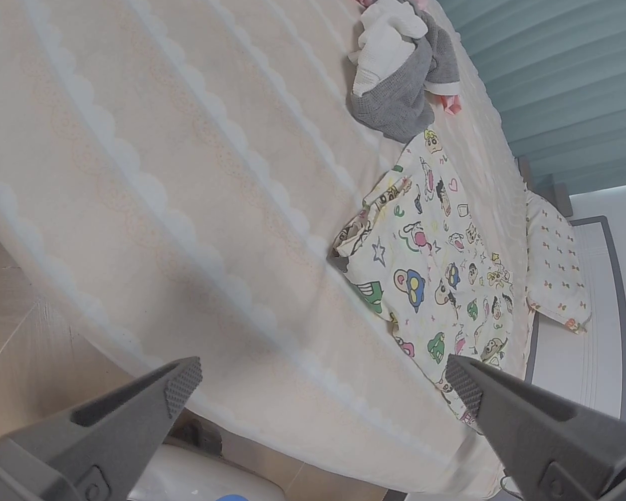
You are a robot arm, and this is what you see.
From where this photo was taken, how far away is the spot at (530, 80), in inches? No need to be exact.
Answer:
38 in
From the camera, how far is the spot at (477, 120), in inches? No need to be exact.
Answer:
27 in
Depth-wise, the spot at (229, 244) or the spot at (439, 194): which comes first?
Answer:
the spot at (229, 244)
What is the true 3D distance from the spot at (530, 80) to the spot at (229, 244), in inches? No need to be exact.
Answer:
68 in
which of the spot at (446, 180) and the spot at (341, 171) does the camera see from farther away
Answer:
the spot at (446, 180)
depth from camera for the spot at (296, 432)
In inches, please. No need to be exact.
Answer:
8 in
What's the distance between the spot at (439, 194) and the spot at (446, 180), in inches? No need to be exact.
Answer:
2 in
